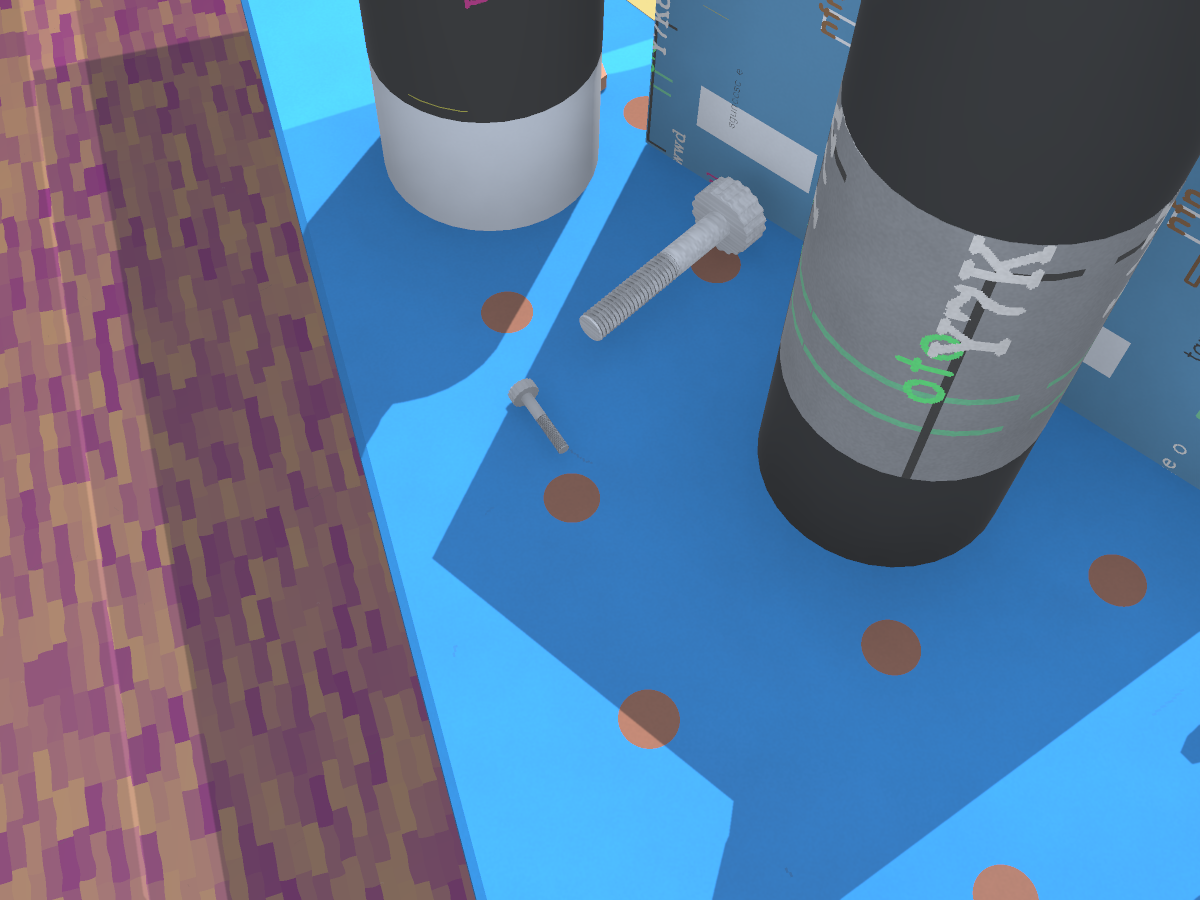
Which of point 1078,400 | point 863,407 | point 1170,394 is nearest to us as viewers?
point 863,407

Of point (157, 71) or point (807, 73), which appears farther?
point (157, 71)

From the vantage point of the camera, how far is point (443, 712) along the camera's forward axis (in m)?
0.293

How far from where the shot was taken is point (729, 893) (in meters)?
0.274

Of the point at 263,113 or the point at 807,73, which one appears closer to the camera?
the point at 807,73

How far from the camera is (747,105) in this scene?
34.2 cm

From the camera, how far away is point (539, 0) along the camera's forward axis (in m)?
0.303

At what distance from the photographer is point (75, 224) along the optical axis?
4.413ft

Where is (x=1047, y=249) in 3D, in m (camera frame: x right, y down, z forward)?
(0.072, -0.032, 0.217)

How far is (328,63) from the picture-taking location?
395 millimetres

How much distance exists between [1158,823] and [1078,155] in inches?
6.14

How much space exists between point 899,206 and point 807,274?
4.3 cm

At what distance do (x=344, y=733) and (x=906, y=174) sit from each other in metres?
0.939

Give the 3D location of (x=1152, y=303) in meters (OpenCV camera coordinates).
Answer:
(0.121, -0.032, 0.297)

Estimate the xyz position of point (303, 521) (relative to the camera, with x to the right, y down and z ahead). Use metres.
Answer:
(-0.258, 0.062, 1.178)

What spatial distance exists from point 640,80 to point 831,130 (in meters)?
0.164

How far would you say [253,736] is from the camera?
107.7 centimetres

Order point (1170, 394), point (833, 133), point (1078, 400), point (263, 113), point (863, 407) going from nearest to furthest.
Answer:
point (833, 133) < point (863, 407) < point (1170, 394) < point (1078, 400) < point (263, 113)

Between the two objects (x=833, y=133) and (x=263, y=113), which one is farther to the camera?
(x=263, y=113)

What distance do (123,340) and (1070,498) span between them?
1.108 m

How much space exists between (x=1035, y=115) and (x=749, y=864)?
16.0 cm

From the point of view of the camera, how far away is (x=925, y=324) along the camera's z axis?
239 mm

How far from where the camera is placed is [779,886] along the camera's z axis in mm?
275
